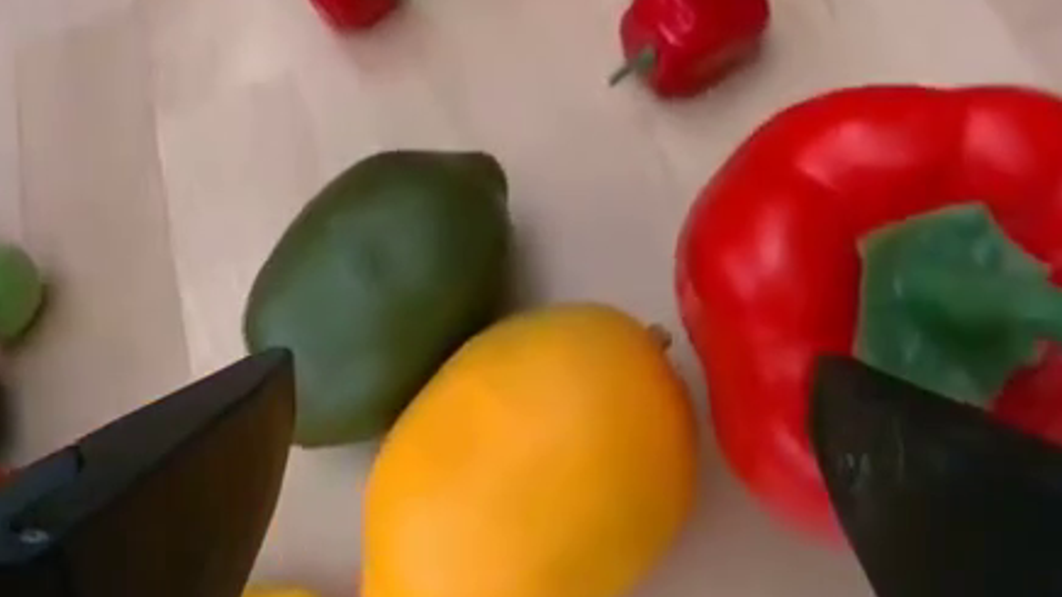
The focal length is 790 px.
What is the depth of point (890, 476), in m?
0.087
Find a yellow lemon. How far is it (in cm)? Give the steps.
Location: (529, 498)
Opposite edges: (419, 397), (634, 581)
Apparent size = √((634 − 419)² + (581 − 397)²) = 283 px
Physical size ≈ 5.2 cm
Depth = focal length × physical size / apparent size = 790 × 5.2 / 283 = 14.5 cm
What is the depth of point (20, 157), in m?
0.262
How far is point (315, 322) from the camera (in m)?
0.169
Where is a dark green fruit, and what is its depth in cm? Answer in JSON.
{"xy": [383, 279], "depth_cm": 16.8}
